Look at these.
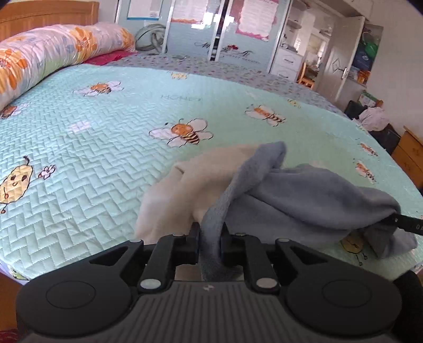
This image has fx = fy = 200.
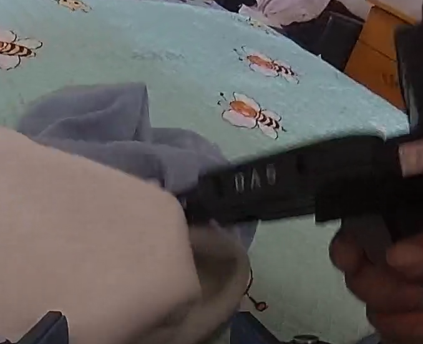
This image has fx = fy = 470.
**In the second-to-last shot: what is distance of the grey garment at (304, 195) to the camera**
0.187 meters

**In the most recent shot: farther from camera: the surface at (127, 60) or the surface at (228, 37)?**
the surface at (228, 37)

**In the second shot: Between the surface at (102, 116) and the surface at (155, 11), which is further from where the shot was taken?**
the surface at (155, 11)

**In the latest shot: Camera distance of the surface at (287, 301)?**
0.352 meters

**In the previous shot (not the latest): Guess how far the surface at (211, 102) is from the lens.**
0.581 meters

